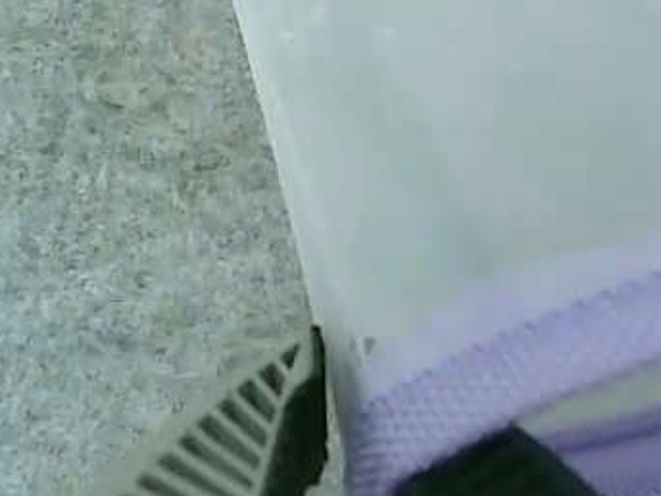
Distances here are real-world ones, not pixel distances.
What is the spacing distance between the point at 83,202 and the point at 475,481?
183 mm

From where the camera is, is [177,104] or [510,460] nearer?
[510,460]

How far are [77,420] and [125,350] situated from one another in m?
0.024

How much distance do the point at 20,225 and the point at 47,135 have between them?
0.087ft

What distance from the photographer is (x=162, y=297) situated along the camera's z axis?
25.7cm

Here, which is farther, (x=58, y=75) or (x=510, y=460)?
(x=58, y=75)

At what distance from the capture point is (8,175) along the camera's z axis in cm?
25.2

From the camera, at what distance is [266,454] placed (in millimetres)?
103

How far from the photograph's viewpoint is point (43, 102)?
25.1 centimetres

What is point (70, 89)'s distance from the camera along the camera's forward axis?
0.251 metres

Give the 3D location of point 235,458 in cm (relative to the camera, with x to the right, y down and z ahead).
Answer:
(-1.1, 2.4, 10.3)

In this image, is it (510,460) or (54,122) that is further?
(54,122)

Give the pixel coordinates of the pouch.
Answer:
[594,99]

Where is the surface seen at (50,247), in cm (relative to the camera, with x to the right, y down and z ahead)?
(-7.9, 0.0, 25.4)

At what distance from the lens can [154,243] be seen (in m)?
0.255

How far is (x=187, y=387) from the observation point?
259 millimetres

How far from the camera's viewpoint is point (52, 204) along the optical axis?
0.253 m

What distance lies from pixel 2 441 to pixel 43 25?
118mm
